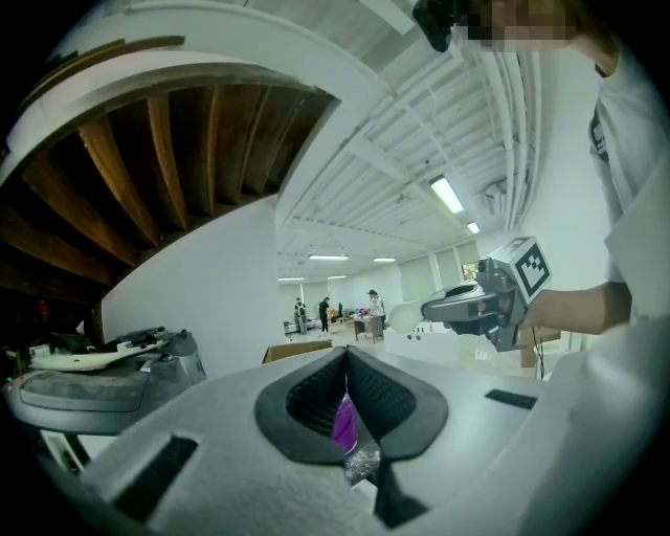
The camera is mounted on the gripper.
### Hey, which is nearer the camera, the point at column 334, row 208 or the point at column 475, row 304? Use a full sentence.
Comparing the point at column 334, row 208 and the point at column 475, row 304, the smaller distance from the camera belongs to the point at column 475, row 304.

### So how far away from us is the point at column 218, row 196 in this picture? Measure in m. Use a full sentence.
Relative to the camera, the point at column 218, row 196 sits at a depth of 1.17 meters.

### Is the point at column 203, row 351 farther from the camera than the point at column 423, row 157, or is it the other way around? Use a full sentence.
Given the point at column 203, row 351 and the point at column 423, row 157, the farther one from the lens is the point at column 423, row 157.

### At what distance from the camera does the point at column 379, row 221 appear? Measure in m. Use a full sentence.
Looking through the camera, the point at column 379, row 221 is about 3.09 meters away.

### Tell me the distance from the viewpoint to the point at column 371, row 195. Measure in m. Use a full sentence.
From the lens, the point at column 371, row 195 is about 2.21 meters away.

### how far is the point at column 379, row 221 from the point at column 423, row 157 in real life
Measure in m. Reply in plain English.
Straight-line distance, the point at column 423, row 157 to the point at column 379, row 221: 1.62 meters.

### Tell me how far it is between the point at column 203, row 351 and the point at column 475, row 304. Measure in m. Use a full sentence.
The vector from the point at column 203, row 351 to the point at column 475, row 304 has a length of 1.68 meters.

